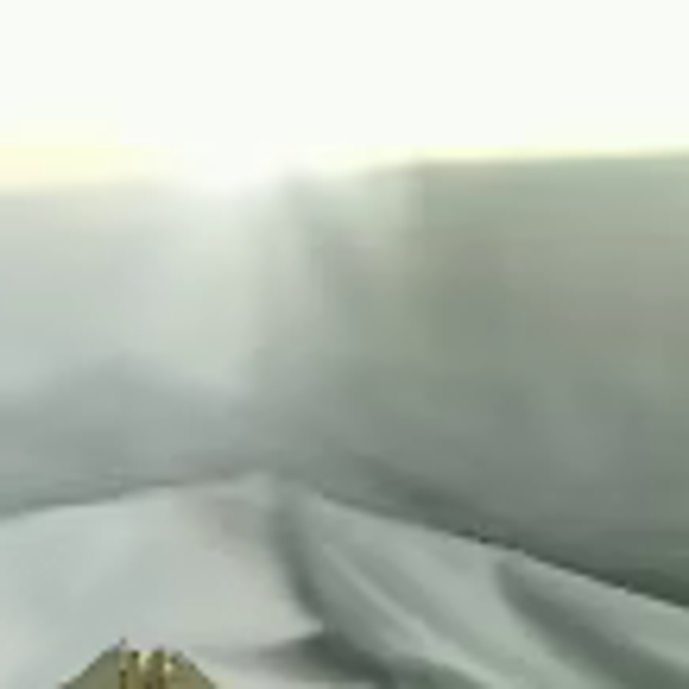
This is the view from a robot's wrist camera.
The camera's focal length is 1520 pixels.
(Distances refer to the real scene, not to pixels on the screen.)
Input: I'm wondering how far the point at (110, 331) is from the point at (148, 148).
Output: Best guess: 1.5in.
Input: Could you check if the point at (167, 268) is closer to the camera than 28in?
Output: yes
Input: Depth estimate for the point at (205, 249), please.
Output: Depth: 12.5in.
Input: How far from the camera would you say the point at (47, 268) is?
Output: I'd say 11.3in.
Input: How far is the point at (224, 388) from where the picture was taken?
Output: That's 13.1in.
Input: How far does the camera sit from the point at (199, 256)?
Output: The point at (199, 256) sits about 12.5in away.
